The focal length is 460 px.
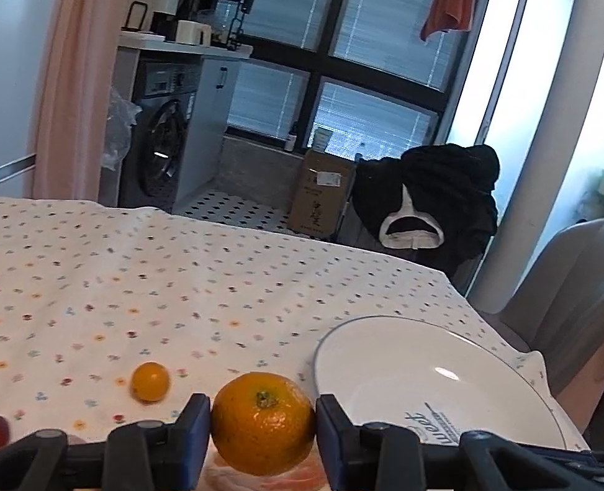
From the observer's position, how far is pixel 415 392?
35.2 cm

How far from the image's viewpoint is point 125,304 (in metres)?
0.36

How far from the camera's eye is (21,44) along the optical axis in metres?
0.86

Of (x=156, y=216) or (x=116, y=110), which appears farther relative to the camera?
(x=116, y=110)

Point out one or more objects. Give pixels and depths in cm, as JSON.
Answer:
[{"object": "counter", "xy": [138, 40], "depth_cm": 140.6}, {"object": "mandarin", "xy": [262, 423], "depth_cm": 12.7}, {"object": "small orange kumquat", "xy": [149, 381], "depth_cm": 26.7}]

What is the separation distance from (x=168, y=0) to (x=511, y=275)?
185.5 cm

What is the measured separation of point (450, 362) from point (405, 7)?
2.67m

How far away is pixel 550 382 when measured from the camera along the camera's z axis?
967 millimetres

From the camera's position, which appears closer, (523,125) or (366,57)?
(523,125)

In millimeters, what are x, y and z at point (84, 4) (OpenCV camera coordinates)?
(-539, -641, 982)

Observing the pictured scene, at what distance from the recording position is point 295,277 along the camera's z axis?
1.613ft

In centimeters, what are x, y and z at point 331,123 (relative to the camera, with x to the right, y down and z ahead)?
(19.2, -77.0, 283.8)

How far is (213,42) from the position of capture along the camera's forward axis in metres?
2.35

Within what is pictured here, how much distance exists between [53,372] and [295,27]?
279.3 centimetres

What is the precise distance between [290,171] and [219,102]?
0.61 meters

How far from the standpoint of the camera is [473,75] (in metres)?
2.25

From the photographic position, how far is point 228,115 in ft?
9.01
